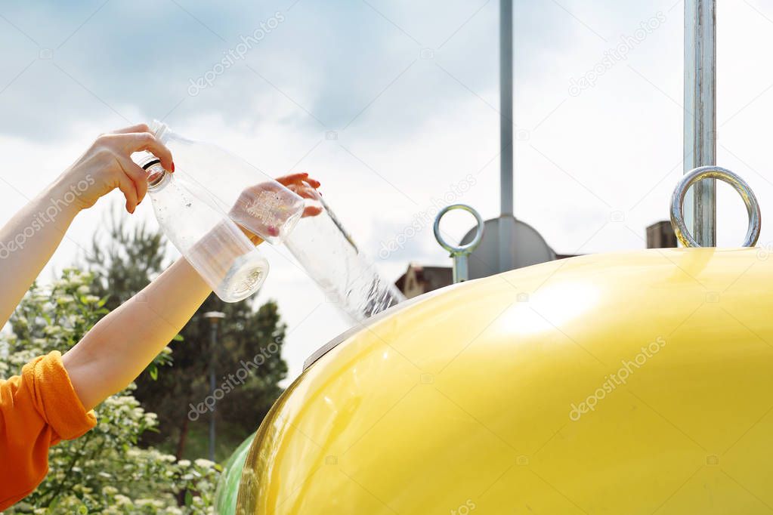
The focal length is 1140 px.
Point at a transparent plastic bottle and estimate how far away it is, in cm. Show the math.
Location: (230, 186)
Edges: (149, 126), (294, 226)
Span in pixels = sqrt((294 - 149)^2 + (226 - 126)^2) = 176 px
Actual span: about 18.5 cm
Depth = focal length * actual span / span in pixels = 1140 * 18.5 / 176 = 119.8 cm
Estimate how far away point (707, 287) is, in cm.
89.9
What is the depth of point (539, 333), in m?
0.893
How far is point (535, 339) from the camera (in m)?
0.889
